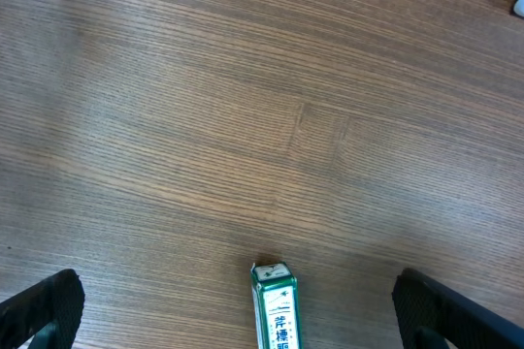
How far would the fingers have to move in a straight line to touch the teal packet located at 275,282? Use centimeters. Approx. 13.6 centimeters.
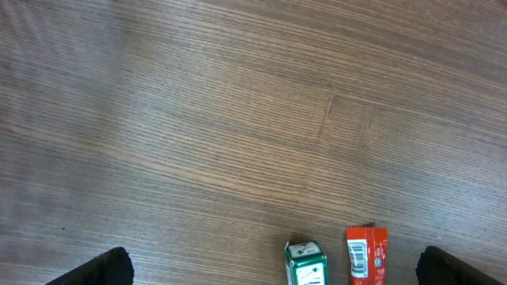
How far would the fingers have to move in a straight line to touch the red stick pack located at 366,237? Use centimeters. Approx. 17.4 centimeters.
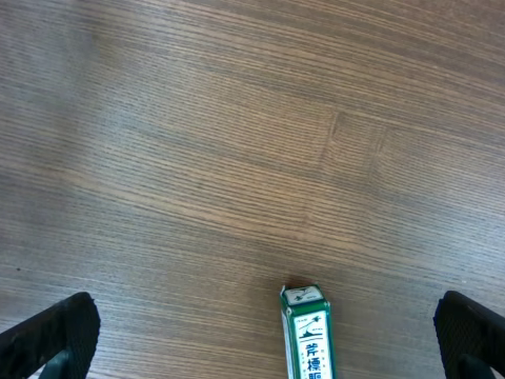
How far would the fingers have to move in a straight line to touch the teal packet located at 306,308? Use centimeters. Approx. 13.6 centimeters.
